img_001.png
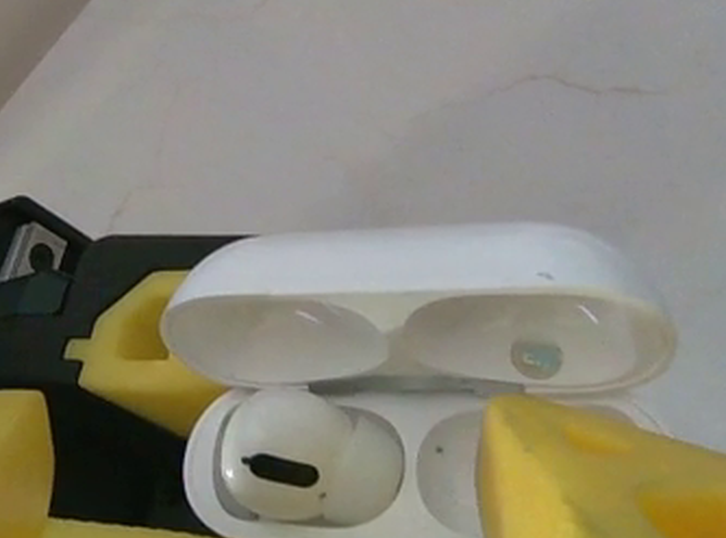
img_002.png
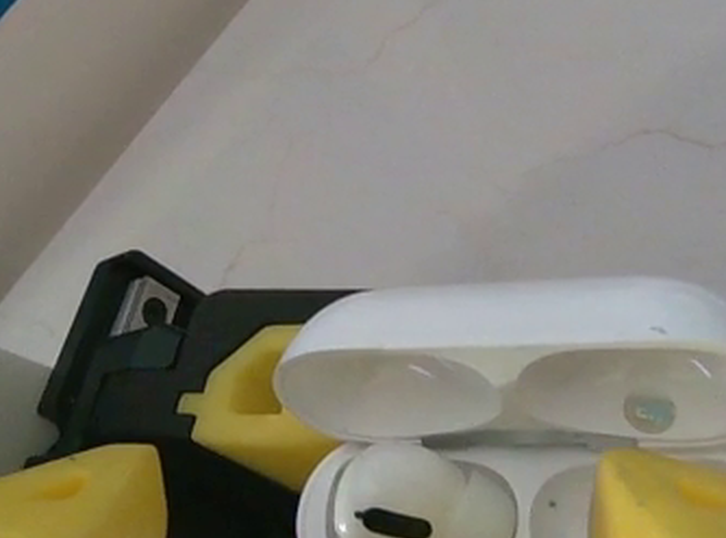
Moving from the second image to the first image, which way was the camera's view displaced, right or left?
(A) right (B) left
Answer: A
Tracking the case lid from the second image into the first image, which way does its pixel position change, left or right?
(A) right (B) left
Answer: B
